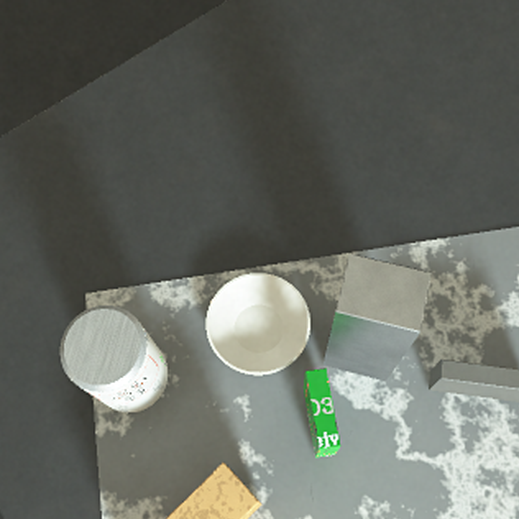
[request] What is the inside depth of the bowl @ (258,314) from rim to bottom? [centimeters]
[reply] 2 centimetres
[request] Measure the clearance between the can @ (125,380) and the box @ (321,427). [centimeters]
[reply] 12 centimetres
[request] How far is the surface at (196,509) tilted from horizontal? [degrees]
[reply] 0 degrees
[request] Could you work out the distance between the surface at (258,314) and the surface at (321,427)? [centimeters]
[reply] 14 centimetres
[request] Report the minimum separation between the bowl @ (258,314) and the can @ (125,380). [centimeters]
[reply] 4 centimetres
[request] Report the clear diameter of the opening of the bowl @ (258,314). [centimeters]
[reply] 9 centimetres
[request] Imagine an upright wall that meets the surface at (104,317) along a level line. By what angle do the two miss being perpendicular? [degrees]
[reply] 3 degrees
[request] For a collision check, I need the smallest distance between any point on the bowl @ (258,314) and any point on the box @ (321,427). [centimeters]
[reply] 2 centimetres
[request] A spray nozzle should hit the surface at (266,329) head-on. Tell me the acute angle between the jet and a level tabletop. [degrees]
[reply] 90 degrees
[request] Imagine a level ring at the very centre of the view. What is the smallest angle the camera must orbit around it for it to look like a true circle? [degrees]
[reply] 19 degrees
